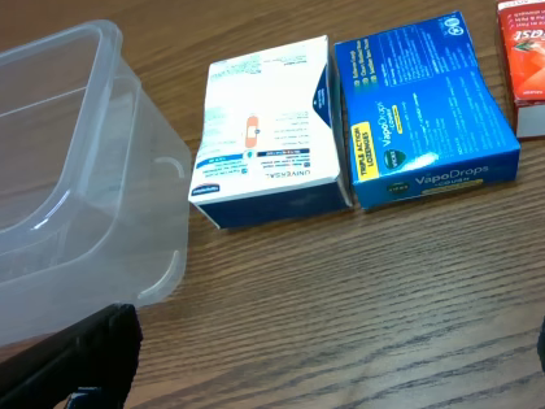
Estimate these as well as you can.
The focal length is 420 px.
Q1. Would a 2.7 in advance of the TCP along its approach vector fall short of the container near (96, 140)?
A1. Yes.

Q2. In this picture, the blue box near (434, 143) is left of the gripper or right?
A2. Going by the photo, right.

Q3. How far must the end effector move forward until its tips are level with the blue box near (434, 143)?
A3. 4.9 in more.

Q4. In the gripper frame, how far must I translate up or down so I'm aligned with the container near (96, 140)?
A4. Jog 0.5 in up.

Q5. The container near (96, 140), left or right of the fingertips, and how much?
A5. It comes to 3.8 in left.

